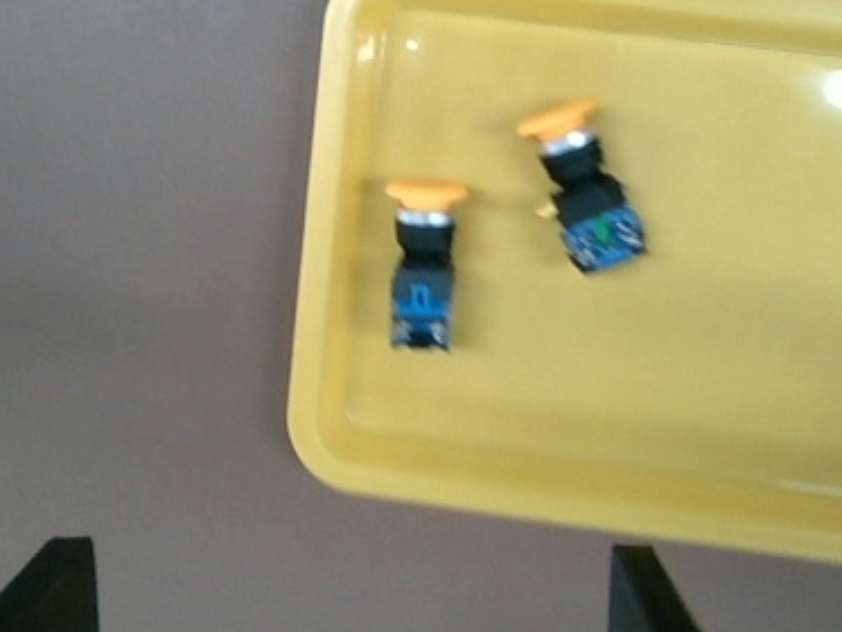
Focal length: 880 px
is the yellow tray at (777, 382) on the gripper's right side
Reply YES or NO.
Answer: YES
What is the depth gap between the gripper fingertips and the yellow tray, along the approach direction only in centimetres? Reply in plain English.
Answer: The fingertips would come level with the yellow tray after a forward move of 27.2 centimetres.
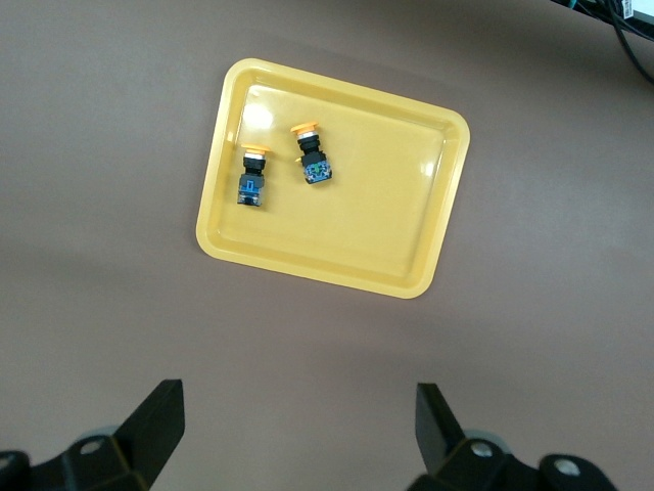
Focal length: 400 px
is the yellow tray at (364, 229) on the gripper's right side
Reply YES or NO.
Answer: YES
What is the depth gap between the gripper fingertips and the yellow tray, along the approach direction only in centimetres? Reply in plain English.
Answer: The fingertips would come level with the yellow tray after a forward move of 41.3 centimetres.
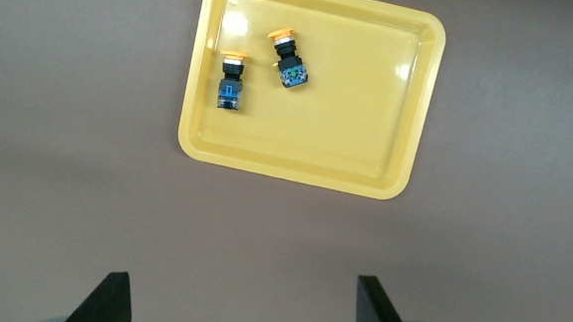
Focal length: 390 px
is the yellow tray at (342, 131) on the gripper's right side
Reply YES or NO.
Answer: YES
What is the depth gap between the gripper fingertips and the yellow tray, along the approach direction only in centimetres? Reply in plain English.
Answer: The fingertips would come level with the yellow tray after a forward move of 40.7 centimetres.
